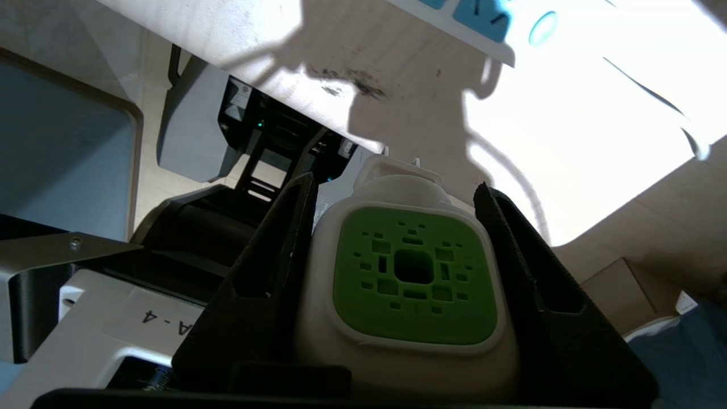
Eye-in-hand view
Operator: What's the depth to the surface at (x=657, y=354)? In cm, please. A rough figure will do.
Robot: 105 cm
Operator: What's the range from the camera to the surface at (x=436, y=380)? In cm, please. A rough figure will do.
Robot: 7 cm
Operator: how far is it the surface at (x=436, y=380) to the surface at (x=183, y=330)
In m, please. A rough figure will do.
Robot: 0.31 m
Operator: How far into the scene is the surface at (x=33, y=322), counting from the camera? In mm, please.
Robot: 312 mm
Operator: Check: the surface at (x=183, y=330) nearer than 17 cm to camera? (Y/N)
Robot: N
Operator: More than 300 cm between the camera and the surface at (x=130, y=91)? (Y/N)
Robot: N
